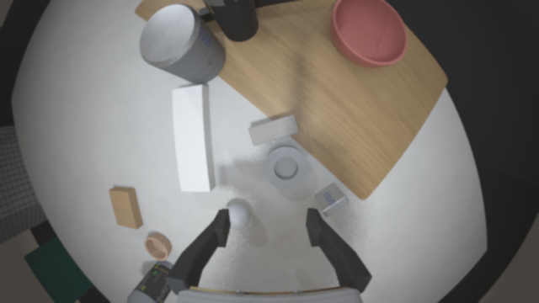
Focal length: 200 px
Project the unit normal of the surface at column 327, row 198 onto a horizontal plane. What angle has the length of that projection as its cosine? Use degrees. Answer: 0
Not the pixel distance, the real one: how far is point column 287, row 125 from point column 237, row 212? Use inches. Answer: 5.2
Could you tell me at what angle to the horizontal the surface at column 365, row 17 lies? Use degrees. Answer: 57
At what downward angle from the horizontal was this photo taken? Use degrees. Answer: 81
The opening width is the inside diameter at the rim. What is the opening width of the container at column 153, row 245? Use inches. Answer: 1.7
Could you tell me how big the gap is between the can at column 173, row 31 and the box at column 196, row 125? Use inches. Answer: 0.3
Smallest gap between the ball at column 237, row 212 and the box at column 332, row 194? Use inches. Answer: 3.8
